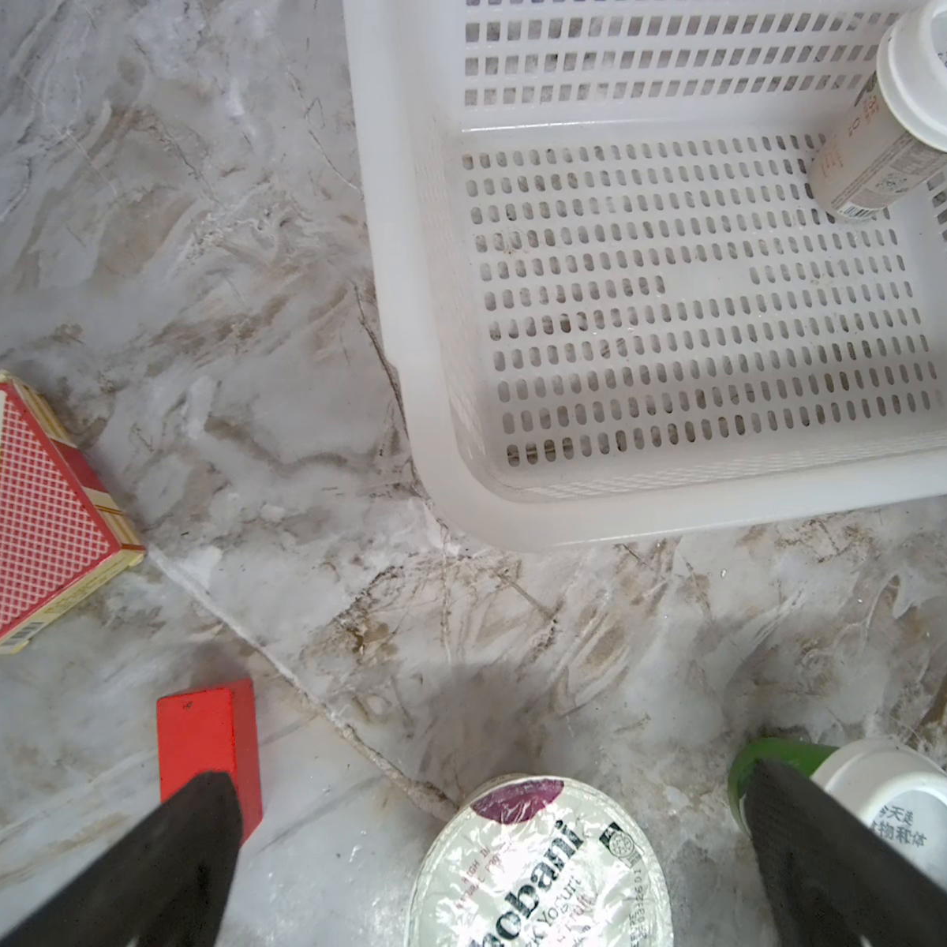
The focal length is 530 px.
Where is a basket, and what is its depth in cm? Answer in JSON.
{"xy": [673, 357], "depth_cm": 27.9}
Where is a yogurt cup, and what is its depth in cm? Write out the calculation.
Position in the image: (541, 870)
Opposite edges: (424, 861), (657, 861)
Size in pixels = 657 - 424 = 233 px
Physical size: about 8.3 cm
Distance from the camera = focal length * physical size / size in pixels = 530 * 8.3 / 233 = 18.9 cm
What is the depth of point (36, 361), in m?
0.250
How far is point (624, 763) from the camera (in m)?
0.247
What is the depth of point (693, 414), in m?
0.275
